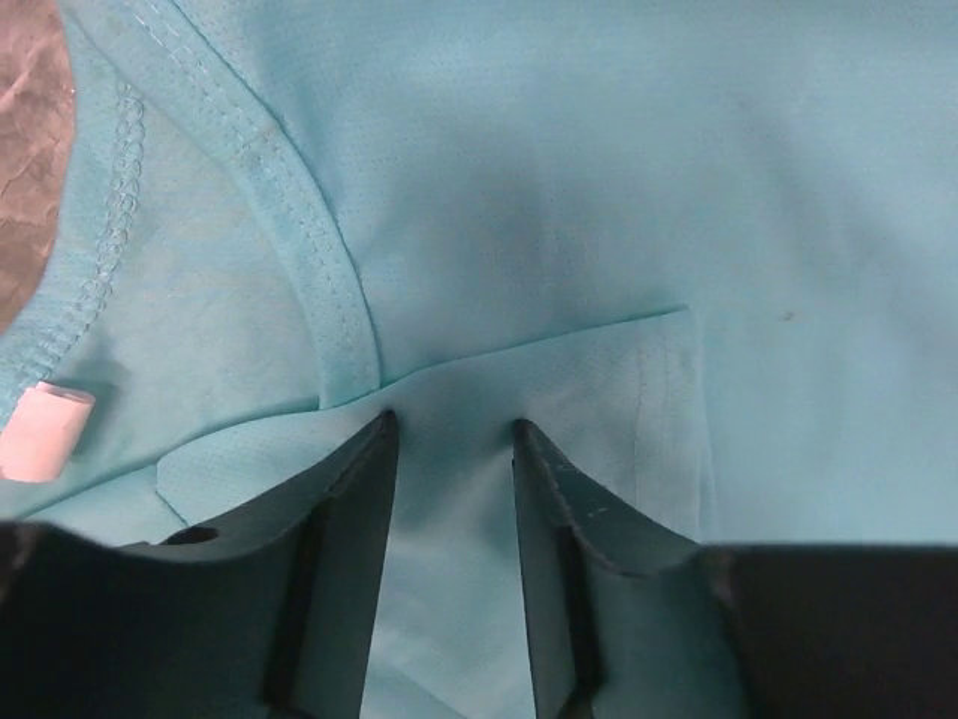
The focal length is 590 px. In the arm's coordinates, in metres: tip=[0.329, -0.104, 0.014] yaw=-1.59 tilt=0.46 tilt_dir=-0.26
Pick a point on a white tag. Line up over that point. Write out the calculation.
White tag: pixel (41, 433)
Spot straight below the gripper: (452, 422)
Error right in the image ≈ -0.096 m
Error up in the image ≈ 0.006 m
Image right, in the arm's axes = (cos(yaw), sin(yaw)) = (cos(-1.59), sin(-1.59)) = (-0.019, -1.000)
Image up, in the arm's axes = (-sin(yaw), cos(yaw)) = (1.000, -0.019)
Move = error right · image right + error up · image up = -0.096 · (-0.019, -1.000) + 0.006 · (1.000, -0.019) = (0.008, 0.096) m
Goal = tip + move = (0.329, -0.104) + (0.008, 0.096) = (0.337, -0.008) m
Distance to move = √(0.008² + 0.096²) = 0.096 m
Lined up before the move (within 0.02 m)? 0.096 ≥ 0.02, so no
